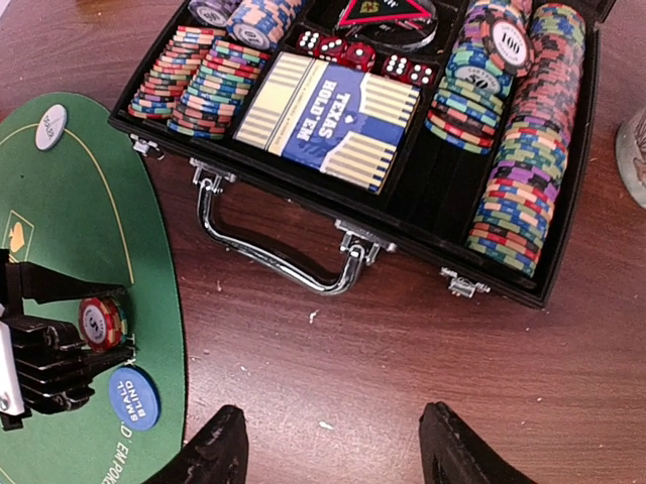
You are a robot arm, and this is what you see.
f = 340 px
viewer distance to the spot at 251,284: 0.203m.
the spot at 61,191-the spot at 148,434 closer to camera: The spot at 148,434.
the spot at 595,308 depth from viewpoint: 0.170m.
